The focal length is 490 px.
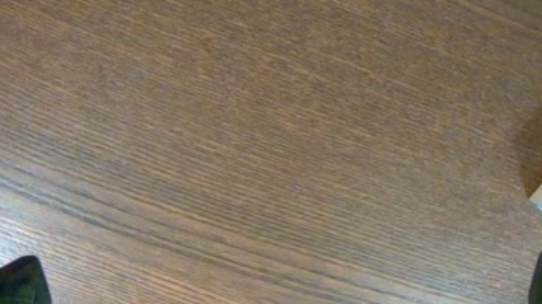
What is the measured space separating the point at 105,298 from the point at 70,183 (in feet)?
0.202

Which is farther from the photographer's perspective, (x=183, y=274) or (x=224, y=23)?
(x=183, y=274)

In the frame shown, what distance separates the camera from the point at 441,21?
22.9 centimetres

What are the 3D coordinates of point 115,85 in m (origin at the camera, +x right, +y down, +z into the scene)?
(-0.076, -0.033, 0.243)

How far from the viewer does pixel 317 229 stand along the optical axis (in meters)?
0.250

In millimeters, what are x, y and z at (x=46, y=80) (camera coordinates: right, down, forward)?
(-111, -35, 245)

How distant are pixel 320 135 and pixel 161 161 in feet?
0.262

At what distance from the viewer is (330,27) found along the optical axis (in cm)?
23.3

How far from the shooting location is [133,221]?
0.254 meters

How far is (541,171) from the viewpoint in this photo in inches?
9.39

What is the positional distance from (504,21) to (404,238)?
0.117 metres

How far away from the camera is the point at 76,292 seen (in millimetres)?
262

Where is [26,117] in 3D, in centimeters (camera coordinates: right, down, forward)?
(-12.1, -1.8, 24.8)

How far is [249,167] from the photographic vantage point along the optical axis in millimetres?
246

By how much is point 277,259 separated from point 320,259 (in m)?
0.021

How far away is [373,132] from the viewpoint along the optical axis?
240 mm

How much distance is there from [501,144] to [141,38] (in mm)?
184

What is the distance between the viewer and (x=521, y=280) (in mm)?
248
